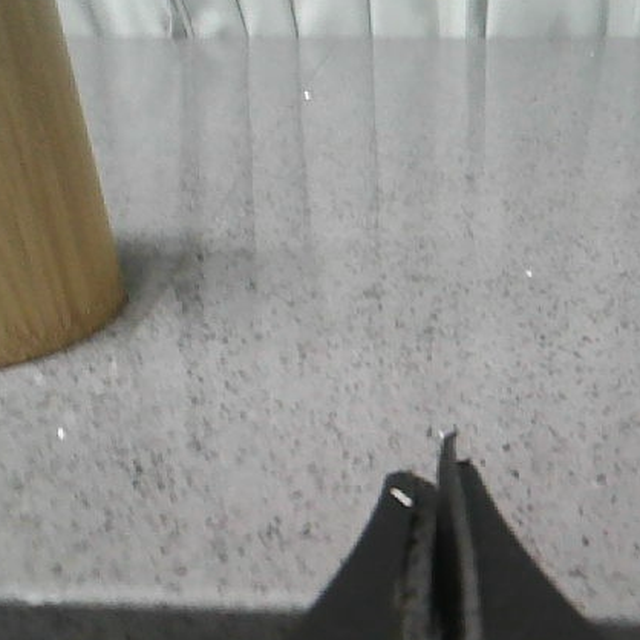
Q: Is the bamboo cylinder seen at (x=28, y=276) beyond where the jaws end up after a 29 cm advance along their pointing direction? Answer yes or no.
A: No.
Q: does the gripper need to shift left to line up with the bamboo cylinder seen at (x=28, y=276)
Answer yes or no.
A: Yes.
